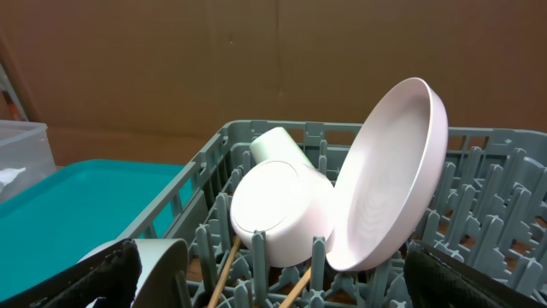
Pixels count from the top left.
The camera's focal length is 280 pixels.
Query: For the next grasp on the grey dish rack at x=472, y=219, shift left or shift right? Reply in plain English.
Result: In this image, the grey dish rack at x=472, y=219 sits on the gripper's right.
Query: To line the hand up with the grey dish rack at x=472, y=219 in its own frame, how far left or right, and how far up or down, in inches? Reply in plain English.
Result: To line the gripper up with the grey dish rack at x=472, y=219 in its own frame, it should move 9.4 inches right and 5.4 inches down.
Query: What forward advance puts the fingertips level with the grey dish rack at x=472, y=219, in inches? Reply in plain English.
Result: Ignoring sideways offset, the grey dish rack at x=472, y=219 is ahead of the fingertips along the approach axis by 7.7 inches.
